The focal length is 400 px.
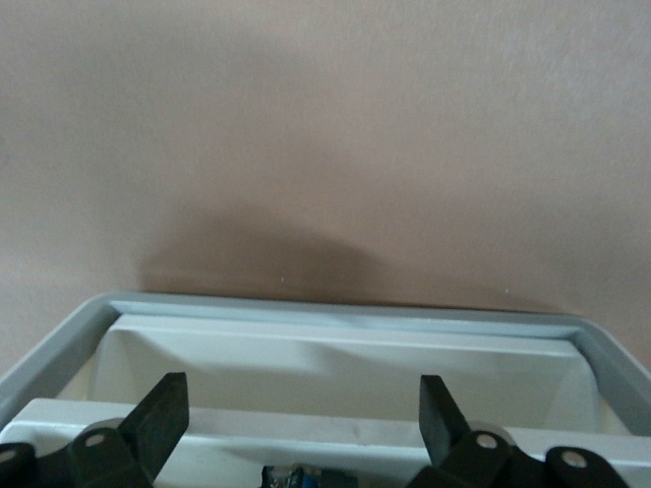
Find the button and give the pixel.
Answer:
[305, 476]

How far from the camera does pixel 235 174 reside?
0.652ft

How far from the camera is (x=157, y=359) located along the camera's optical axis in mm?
216

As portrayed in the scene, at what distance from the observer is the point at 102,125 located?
194 mm

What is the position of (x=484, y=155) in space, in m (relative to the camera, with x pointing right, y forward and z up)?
(0.073, 0.184, 0.044)

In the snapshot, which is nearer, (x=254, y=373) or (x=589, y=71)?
(x=589, y=71)

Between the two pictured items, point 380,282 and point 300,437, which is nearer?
point 300,437

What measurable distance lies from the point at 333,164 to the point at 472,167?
67 mm

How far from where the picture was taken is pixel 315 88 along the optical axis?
17.8 centimetres

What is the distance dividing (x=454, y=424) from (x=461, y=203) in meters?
0.112

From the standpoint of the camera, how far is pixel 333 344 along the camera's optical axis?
0.671 feet

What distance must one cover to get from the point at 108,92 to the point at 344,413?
20.9 centimetres

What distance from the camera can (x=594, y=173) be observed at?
0.602 feet

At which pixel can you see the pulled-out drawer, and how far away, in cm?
(336, 351), 20.7 cm

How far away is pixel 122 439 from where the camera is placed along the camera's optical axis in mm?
106

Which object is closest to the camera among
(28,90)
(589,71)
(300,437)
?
(300,437)

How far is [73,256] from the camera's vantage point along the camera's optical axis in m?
0.229

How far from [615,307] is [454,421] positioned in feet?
0.503

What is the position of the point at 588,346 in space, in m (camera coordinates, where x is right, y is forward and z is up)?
(0.134, 0.202, -0.051)
